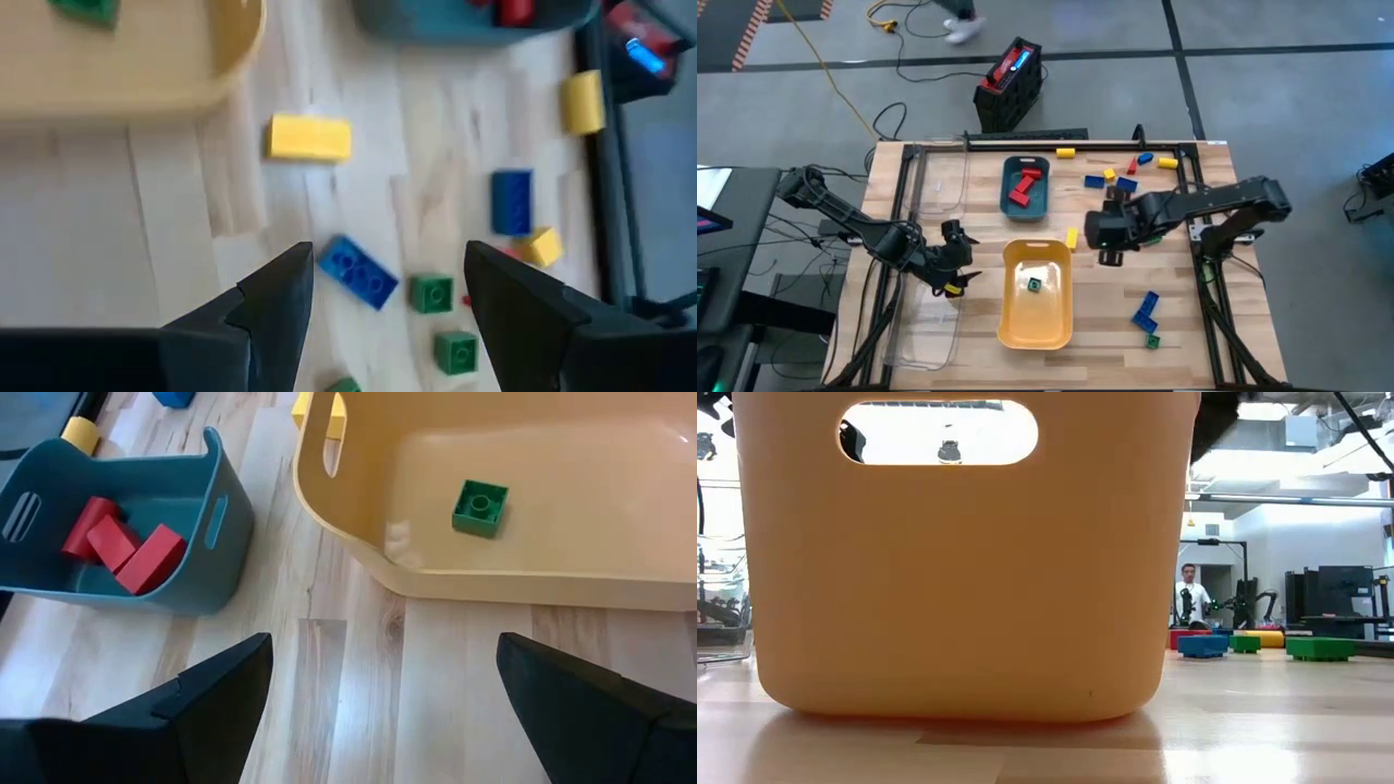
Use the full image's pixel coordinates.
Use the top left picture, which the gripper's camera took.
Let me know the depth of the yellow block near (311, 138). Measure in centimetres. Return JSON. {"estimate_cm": 26.4}
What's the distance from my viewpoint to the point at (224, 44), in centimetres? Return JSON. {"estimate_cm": 26.3}
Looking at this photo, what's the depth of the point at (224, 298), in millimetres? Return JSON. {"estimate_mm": 70}
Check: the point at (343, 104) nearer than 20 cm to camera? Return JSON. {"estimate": false}
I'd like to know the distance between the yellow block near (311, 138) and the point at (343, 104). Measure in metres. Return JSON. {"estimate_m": 0.058}
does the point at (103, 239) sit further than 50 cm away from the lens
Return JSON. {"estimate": false}
